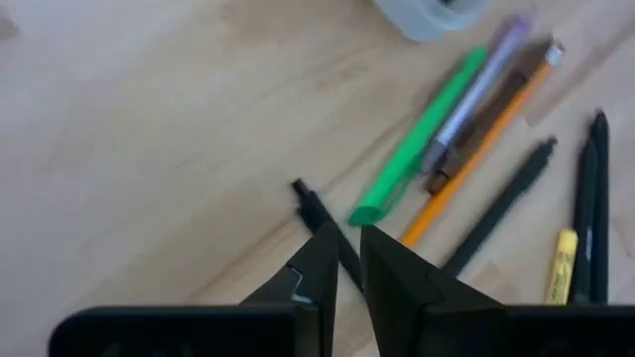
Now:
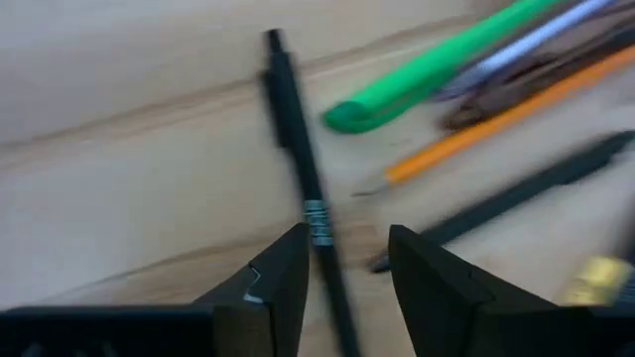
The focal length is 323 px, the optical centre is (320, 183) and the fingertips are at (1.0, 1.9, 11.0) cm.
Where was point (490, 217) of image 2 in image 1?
[478, 245]
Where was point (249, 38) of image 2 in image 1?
[281, 189]
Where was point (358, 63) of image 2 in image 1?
[357, 173]
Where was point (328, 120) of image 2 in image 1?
[352, 220]
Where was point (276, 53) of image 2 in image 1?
[302, 196]
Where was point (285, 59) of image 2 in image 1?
[312, 196]
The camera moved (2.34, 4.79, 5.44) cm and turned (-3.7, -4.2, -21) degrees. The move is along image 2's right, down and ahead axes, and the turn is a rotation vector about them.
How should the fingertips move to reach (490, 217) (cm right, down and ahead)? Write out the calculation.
In image 1: (478, 245)
Lens distortion: small
With the camera's turn undone = (478, 245) rotated by (3.7, 4.2, 21) degrees = (475, 284)
Disparity in y = 284 - 217 = 67 px
Pixels from centre = 284 - 183 = 101 px
Depth = (focal length * move down - pixels from centre * move ahead) / disparity = (323 * 4.79 - 101 * 5.44) / 67 = (1547.17 - 549.44) / 67 = 997.73 / 67 = 14.9 cm
Right of the camera = (x - centre x) * depth / focal length = (490 - 320) * 14.9 / 323 = 7.8 cm
Down from the camera = (y - centre y) * depth / focal length = (217 - 183) * 14.9 / 323 = 1.6 cm
From the fingertips = (right, down, depth) - fingertips = (7.8, 1.6, 14.9) - (1.0, 1.9, 11.0) = (6.8, -0.3, 3.9) cm
Between the fingers? no
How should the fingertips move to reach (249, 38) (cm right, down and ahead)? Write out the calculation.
In image 1: (281, 189)
Lens distortion: small
With the camera's turn undone = (281, 189) rotated by (3.7, 4.2, 21) degrees = (308, 159)
Disparity in y = 159 - 38 = 121 px
Pixels from centre = 159 - 183 = -24 px
Depth = (focal length * move down - pixels from centre * move ahead) / disparity = (323 * 4.79 - (-24) * 5.44) / 121 = (1547.17 - (-130.56)) / 121 = 1677.73 / 121 = 13.9 cm
Right of the camera = (x - centre x) * depth / focal length = (249 - 320) * 13.9 / 323 = -3.1 cm
Down from the camera = (y - centre y) * depth / focal length = (38 - 183) * 13.9 / 323 = -6.2 cm
From the fingertips = (right, down, depth) - fingertips = (-3.1, -6.2, 13.9) - (1.0, 1.9, 11.0) = (-4.1, -8.1, 2.9) cm
Between the fingers? no
